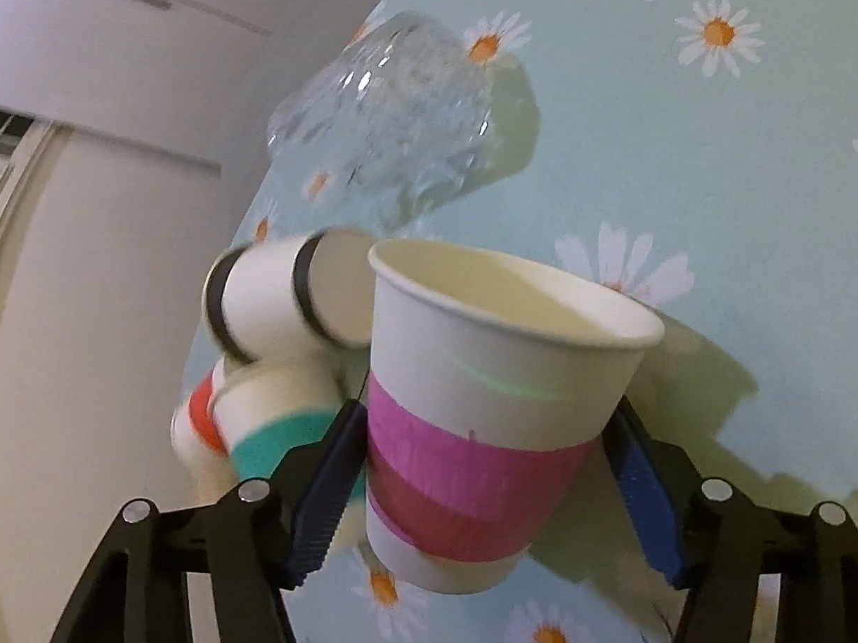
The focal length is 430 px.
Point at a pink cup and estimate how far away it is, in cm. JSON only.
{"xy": [504, 363], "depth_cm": 7.7}
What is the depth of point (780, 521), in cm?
6.5
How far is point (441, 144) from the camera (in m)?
0.209
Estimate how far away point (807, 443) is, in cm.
9.7
